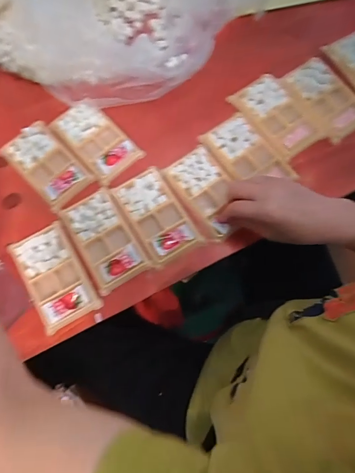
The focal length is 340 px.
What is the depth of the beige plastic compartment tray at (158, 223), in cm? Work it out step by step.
Opposite edges: (131, 178), (181, 253)
Real size ≈ 12.7 cm
Apparent size = √((181 - 131)² + (253 - 178)²) = 90 px
Distance = focal length × real size / apparent size = 340 × 12.7 / 90 = 48.0 cm
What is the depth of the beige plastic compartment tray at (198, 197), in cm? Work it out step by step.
Opposite edges: (175, 161), (230, 233)
Real size ≈ 13.0 cm
Apparent size = √((230 - 175)² + (233 - 161)²) = 91 px
Distance = focal length × real size / apparent size = 340 × 13.0 / 91 = 48.6 cm
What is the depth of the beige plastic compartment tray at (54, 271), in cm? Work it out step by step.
Opposite edges: (32, 235), (75, 320)
Real size ≈ 13.1 cm
Apparent size = √((75 - 32)² + (320 - 235)²) = 95 px
Distance = focal length × real size / apparent size = 340 × 13.1 / 95 = 46.9 cm
